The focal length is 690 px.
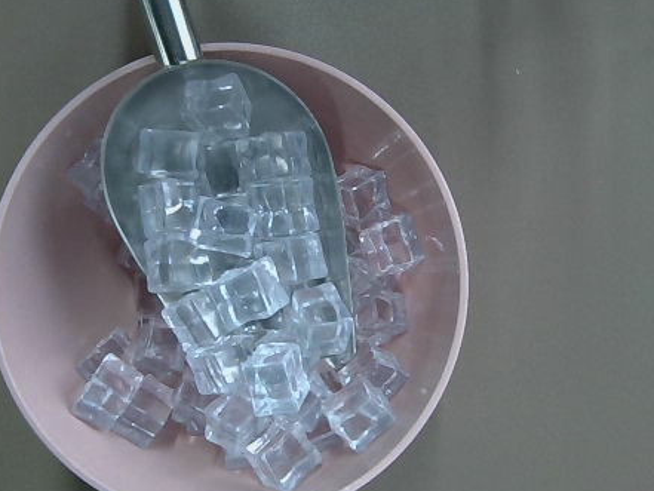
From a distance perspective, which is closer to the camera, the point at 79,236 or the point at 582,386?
the point at 79,236

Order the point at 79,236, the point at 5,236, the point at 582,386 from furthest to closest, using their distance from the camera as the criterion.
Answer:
the point at 582,386, the point at 79,236, the point at 5,236

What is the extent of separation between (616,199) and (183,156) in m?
0.237

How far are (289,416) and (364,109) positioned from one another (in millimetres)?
136

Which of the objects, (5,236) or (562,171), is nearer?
(5,236)

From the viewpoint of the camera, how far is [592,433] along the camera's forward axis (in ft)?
1.223

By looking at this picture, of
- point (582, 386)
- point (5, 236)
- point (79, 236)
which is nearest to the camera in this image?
point (5, 236)

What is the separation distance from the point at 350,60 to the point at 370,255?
0.407 feet

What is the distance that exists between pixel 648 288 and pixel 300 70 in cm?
22.7

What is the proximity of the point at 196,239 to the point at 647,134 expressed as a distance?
255mm

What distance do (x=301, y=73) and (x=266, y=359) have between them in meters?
0.123

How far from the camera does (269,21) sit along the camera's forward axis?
1.274 ft

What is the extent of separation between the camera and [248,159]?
294 millimetres

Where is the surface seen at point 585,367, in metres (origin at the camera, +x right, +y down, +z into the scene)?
(0.140, 0.066, 0.375)

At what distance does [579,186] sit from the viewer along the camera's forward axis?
0.382m

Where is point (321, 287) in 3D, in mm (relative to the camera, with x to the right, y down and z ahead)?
(-3, 18, 291)

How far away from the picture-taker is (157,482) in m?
0.294

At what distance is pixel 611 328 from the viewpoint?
14.85 inches

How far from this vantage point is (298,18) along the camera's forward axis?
388 mm

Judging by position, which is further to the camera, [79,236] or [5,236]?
[79,236]

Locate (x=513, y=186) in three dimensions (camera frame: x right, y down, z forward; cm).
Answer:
(10.2, -3.2, 38.2)

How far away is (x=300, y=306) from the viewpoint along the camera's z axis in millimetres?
290

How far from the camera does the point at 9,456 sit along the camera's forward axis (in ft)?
1.210
